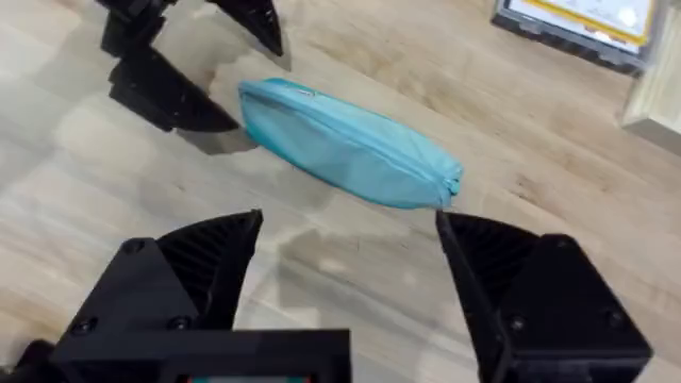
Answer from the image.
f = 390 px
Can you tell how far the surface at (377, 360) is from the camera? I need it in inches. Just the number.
16.7
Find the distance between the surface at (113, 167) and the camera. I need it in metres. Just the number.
0.418
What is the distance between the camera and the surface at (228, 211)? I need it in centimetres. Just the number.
42.5
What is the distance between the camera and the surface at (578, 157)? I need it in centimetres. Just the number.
47.1
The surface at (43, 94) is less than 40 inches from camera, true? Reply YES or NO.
YES.
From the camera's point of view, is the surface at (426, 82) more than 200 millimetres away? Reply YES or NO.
YES.
